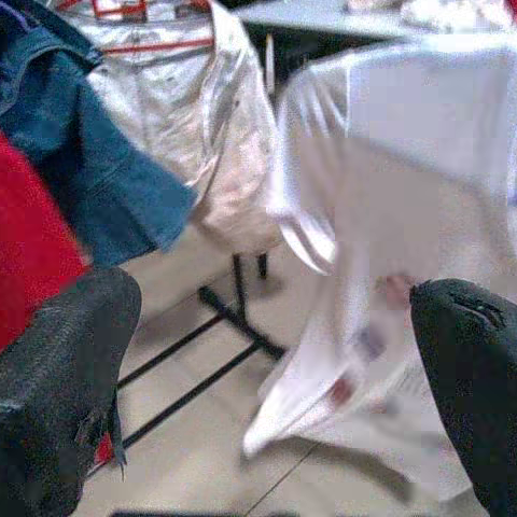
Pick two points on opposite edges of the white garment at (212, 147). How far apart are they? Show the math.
Actual span ≈ 41.1 cm
Endpoints: (149, 21), (264, 250)
Apparent span = √((264 - 149)² + (250 - 21)²) = 256 px
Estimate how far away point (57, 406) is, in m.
0.063
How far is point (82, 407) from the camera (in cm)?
7.1
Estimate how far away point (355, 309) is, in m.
0.467
